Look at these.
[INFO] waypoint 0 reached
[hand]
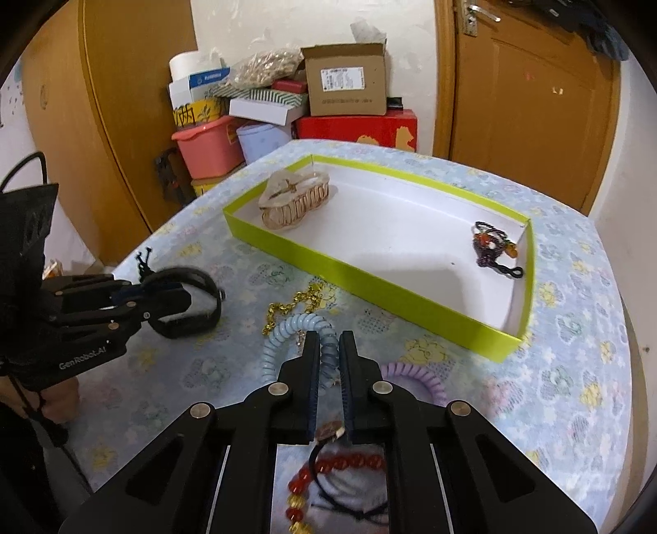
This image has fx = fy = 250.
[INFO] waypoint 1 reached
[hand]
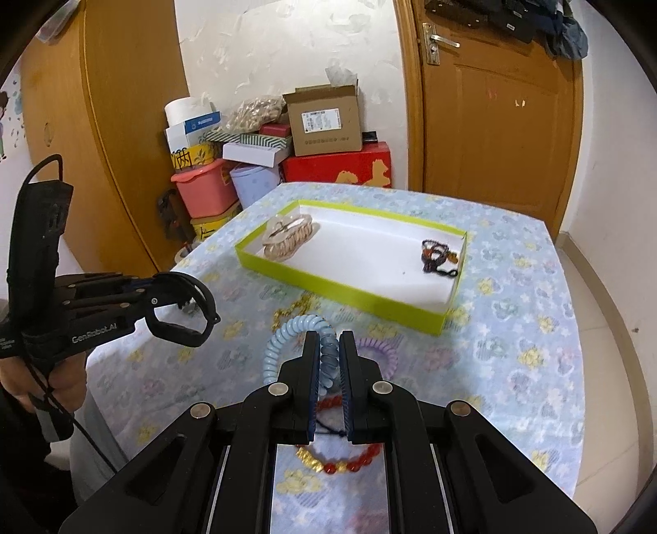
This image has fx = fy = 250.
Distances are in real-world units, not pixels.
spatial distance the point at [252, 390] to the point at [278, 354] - 10cm
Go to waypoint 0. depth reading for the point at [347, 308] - 18cm
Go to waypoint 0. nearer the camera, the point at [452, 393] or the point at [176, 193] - The point at [452, 393]
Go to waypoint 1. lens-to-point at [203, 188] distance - 83cm
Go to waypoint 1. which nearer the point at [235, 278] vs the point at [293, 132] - The point at [235, 278]
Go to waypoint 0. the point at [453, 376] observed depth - 14cm
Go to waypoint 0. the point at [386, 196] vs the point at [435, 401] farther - The point at [386, 196]
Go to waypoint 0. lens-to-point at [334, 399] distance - 14cm
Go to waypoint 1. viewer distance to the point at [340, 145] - 80cm
